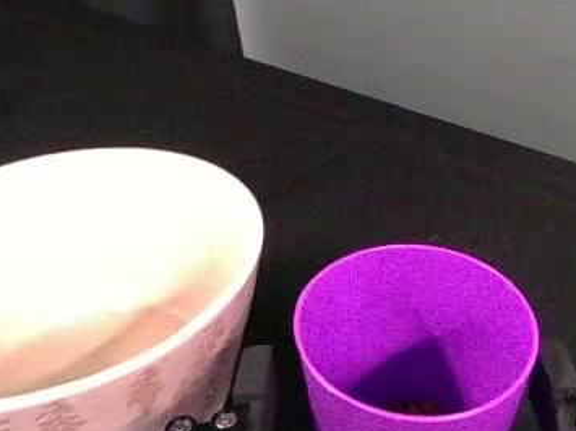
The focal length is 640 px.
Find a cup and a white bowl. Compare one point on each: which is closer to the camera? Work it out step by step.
Cup: at (416, 339), depth ~ 16.8 cm
White bowl: at (47, 307), depth ~ 26.0 cm
Comparison: 16.8 < 26.0
Answer: cup
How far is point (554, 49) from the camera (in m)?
0.70
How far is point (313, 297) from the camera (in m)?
0.15
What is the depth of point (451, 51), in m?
0.78
